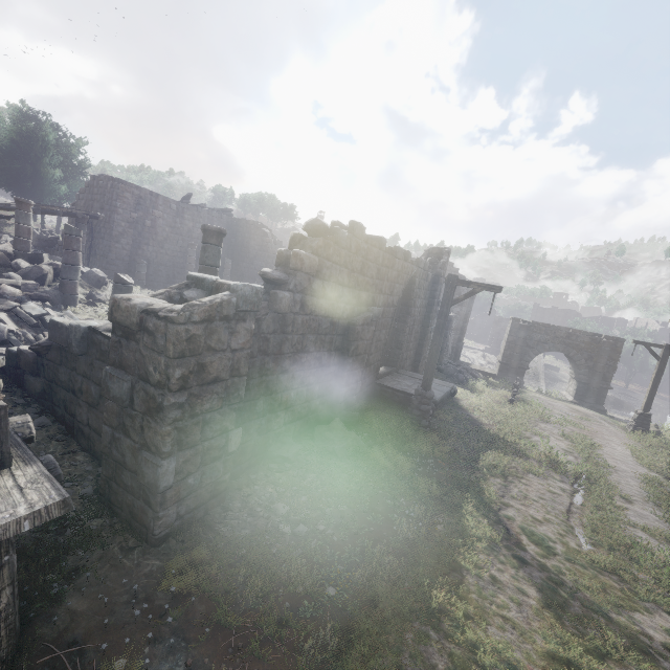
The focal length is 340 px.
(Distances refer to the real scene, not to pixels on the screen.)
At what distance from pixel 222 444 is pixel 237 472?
142 cm

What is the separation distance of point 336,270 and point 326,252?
0.65 metres

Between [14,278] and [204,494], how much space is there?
11.7 meters

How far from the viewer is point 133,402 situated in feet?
14.8

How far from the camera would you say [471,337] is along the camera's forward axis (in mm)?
67375

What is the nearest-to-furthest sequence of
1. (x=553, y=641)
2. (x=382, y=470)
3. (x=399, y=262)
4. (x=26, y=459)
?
(x=26, y=459), (x=553, y=641), (x=382, y=470), (x=399, y=262)

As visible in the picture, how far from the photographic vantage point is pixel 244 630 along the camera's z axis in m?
3.68

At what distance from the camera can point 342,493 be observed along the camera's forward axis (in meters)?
6.22

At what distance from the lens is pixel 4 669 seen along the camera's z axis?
2990 millimetres

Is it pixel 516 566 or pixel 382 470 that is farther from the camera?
pixel 382 470

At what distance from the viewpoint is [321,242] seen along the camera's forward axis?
7004mm

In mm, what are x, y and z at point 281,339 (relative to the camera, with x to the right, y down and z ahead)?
(-1045, 91, 6492)

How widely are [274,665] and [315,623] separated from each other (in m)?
0.63

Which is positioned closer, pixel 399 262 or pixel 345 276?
pixel 345 276

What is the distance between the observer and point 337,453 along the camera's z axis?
25.4 ft

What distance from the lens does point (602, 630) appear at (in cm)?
430

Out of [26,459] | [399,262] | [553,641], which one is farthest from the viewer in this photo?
[399,262]

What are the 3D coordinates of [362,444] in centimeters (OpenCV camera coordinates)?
(69, 273, 838)

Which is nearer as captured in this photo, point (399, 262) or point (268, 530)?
point (268, 530)

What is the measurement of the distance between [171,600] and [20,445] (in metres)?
2.41

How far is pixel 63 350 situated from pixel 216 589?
4.86 m

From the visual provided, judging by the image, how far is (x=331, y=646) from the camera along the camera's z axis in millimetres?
3699

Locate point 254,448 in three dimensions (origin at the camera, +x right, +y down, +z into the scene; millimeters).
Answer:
(-1574, 2232, 6582)
